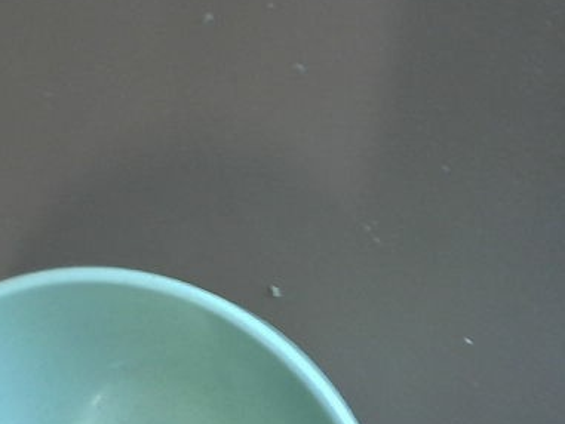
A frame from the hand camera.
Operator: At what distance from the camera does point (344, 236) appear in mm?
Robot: Around 200 millimeters
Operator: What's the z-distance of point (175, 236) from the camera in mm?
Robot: Around 212 millimeters
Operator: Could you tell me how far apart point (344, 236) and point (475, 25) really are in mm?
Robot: Around 71 millimeters
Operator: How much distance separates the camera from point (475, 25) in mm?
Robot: Around 191 millimeters
